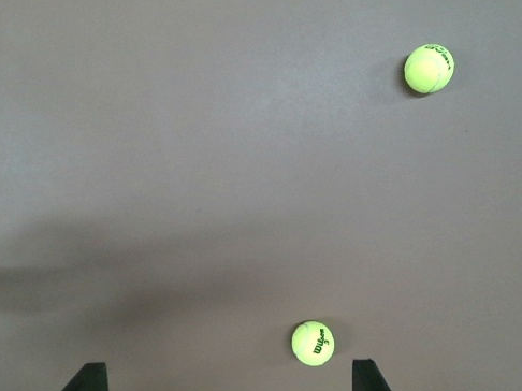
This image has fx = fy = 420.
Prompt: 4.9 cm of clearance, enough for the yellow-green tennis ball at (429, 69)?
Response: no

